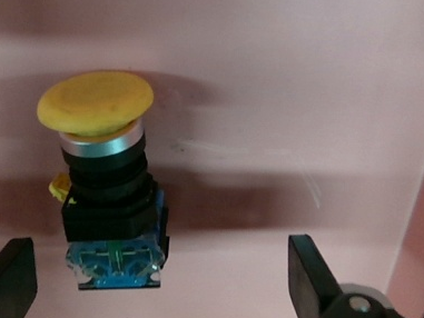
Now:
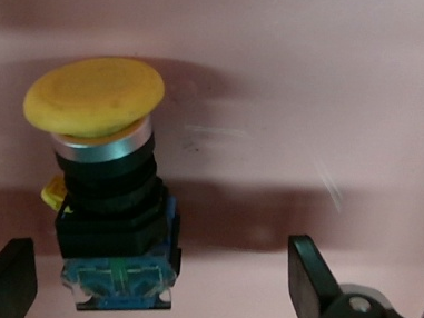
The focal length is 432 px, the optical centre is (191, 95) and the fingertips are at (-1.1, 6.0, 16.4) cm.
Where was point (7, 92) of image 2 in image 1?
[19, 101]
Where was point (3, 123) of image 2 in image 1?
[16, 127]
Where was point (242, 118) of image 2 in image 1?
[221, 121]
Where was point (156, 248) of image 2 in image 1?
[147, 233]
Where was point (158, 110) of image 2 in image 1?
[148, 114]
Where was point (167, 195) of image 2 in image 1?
[156, 188]
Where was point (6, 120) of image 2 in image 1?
[18, 124]
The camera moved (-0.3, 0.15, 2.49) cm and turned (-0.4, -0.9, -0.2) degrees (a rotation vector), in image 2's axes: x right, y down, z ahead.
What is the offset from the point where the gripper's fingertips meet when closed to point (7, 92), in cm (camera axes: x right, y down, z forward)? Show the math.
In image 1: (19, 101)
Lens distortion: small
With the camera's turn undone = (19, 101) rotated by (0.4, 0.9, 0.2) degrees = (27, 97)
Shift in x = 27 − 7 = 20 px
Pixels from centre = 27 − 191 = -164 px
Depth = (focal length × move right − pixels from centre × move ahead) ÷ shift = (432 × (-0.3) − (-164) × 2.49) ÷ 20 = (-129.6 − (-408.36)) ÷ 20 = 278.76 ÷ 20 = 13.9 cm
Right of the camera = (x − centre x) × depth ÷ focal length = (7 − 191) × 13.9 ÷ 432 = -5.9 cm
Down from the camera = (y − centre y) × depth ÷ focal length = (92 − 95) × 13.9 ÷ 432 = -0.1 cm
Offset = (right, down, depth) − fingertips = (-5.9, -0.1, 13.9) − (-1.1, 6.0, 16.4) = (-4.8, -6.1, -2.5) cm
Would the fingertips close on that exact spot? no
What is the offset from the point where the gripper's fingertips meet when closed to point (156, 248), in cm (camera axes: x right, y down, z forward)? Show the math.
In image 1: (147, 233)
Lens distortion: small
With the camera's turn undone = (147, 233) rotated by (0.4, 0.9, 0.2) degrees = (153, 229)
Shift in y = 229 − 248 = -19 px
Pixels from centre = 229 − 95 = 134 px
Depth = (focal length × move down − pixels from centre × move ahead) ÷ shift = (432 × 0.15 − 134 × 2.49) ÷ (-19) = (64.8 − 333.66) ÷ (-19) = -268.86 ÷ (-19) = 14.2 cm
Right of the camera = (x − centre x) × depth ÷ focal length = (156 − 191) × 14.2 ÷ 432 = -1.2 cm
Down from the camera = (y − centre y) × depth ÷ focal length = (248 − 95) × 14.2 ÷ 432 = 5.0 cm
Offset = (right, down, depth) − fingertips = (-1.2, 5.0, 14.2) − (-1.1, 6.0, 16.4) = (-0.1, -1.0, -2.2) cm
Would the fingertips close on that exact spot? maybe
